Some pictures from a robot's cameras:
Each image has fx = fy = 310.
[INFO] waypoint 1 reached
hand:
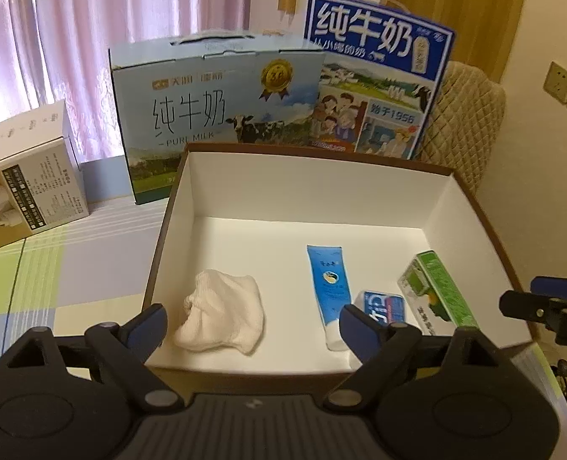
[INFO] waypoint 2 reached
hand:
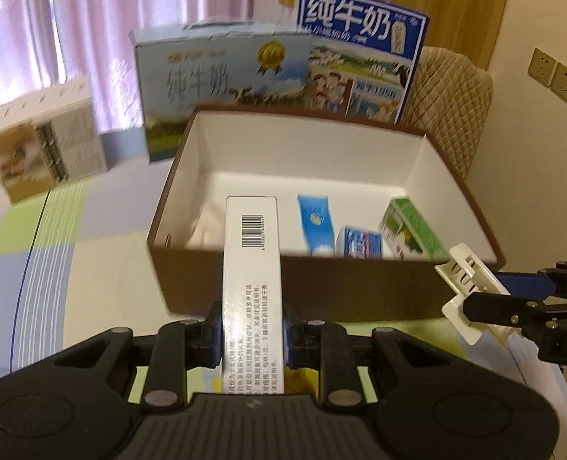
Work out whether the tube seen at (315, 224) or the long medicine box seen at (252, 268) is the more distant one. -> the tube
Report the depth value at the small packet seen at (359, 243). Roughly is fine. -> 0.37 m
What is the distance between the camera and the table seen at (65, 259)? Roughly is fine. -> 0.32 m
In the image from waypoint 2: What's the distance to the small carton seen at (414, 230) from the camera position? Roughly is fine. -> 0.36 m
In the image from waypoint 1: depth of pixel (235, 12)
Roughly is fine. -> 1.03 m
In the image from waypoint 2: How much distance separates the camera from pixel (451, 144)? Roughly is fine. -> 0.80 m
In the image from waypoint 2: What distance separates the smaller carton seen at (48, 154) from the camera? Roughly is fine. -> 0.36 m
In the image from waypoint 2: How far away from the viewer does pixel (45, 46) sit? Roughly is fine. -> 0.83 m
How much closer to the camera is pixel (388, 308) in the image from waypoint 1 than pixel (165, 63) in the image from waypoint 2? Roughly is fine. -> 0.05 m
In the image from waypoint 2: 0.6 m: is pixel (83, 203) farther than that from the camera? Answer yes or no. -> no
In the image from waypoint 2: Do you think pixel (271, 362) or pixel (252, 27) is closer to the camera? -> pixel (271, 362)
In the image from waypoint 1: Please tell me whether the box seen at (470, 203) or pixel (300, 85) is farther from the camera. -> pixel (300, 85)
